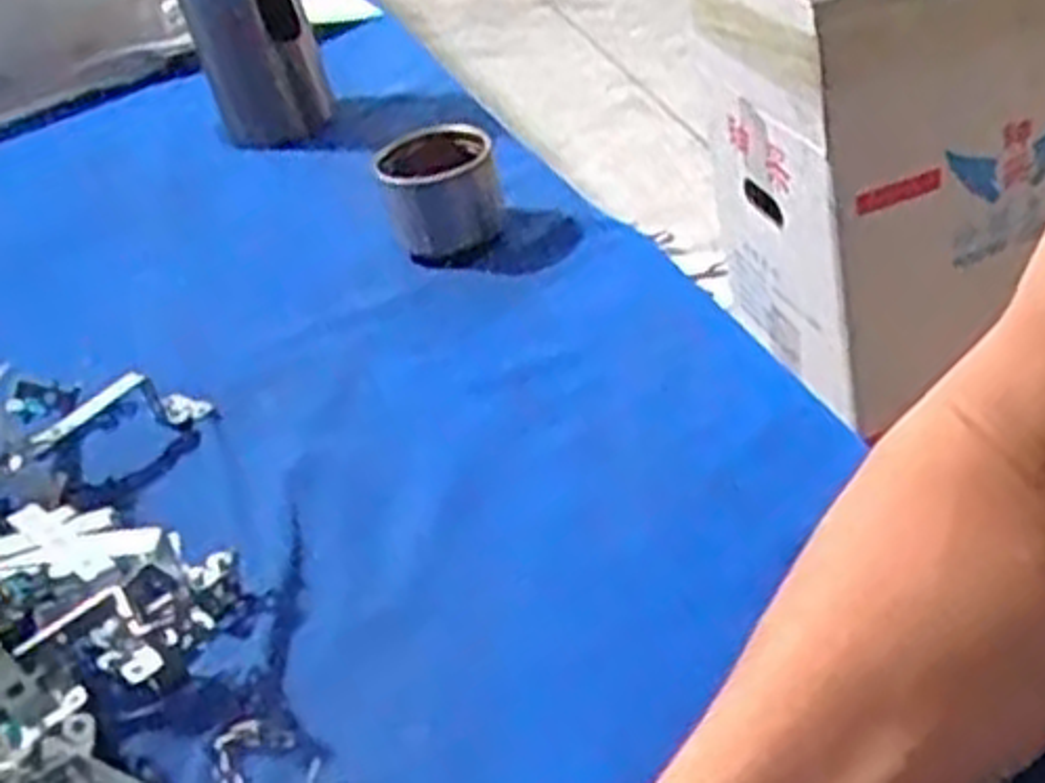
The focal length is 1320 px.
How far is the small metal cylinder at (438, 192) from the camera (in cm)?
71.3
